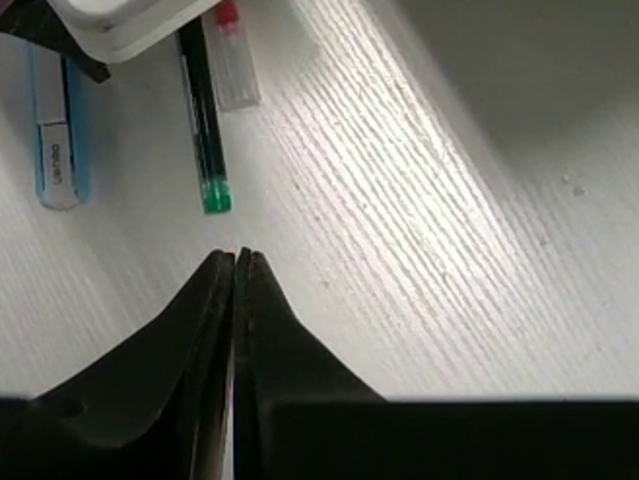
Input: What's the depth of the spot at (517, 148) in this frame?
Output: That's 11.0in.
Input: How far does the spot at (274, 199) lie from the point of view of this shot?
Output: Around 10.9in.
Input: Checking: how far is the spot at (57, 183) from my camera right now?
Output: 10.7in or so.
